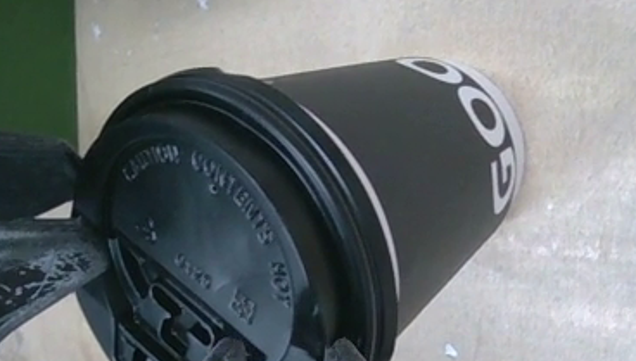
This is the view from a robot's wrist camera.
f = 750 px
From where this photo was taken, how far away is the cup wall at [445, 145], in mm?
188 mm

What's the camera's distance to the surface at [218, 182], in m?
0.148 m

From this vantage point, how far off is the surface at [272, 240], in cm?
14.4 cm

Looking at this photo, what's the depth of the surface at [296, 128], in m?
0.149 m

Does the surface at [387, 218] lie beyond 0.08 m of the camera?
yep

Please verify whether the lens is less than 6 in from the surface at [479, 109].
nope

